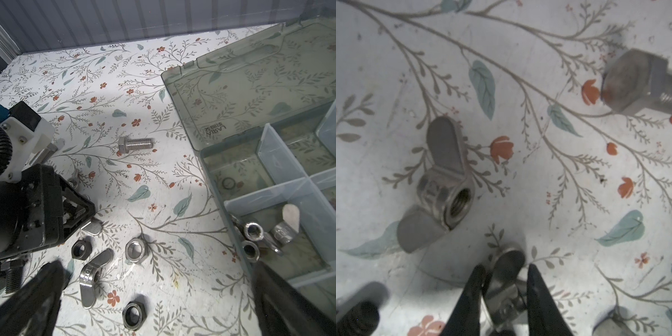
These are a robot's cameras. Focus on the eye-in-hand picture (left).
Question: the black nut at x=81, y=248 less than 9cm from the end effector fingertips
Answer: Nope.

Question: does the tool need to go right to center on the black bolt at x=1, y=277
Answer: Nope.

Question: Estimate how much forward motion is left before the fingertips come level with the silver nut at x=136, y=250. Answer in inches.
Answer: 3.6in.

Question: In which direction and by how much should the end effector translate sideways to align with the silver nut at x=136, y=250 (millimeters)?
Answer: 22mm to the left.

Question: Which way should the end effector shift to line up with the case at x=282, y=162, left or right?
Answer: Right.

